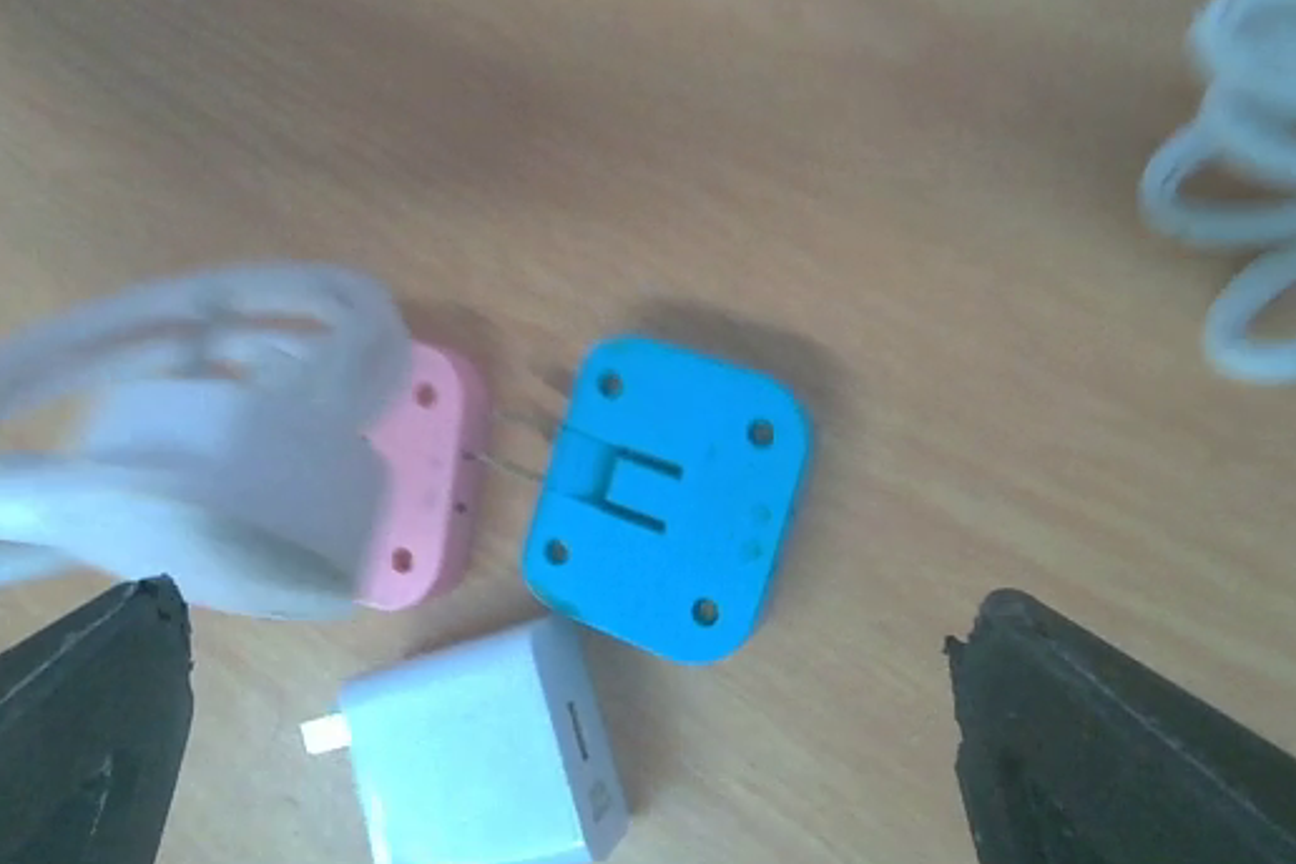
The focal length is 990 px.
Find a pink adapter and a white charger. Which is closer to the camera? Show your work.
Pink adapter: at (430, 435), depth: about 23.8 cm
White charger: at (480, 752), depth: about 20.9 cm
Comparison: 20.9 < 23.8
Answer: white charger
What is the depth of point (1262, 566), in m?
0.190
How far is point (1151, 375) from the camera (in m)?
0.201
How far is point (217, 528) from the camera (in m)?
0.105
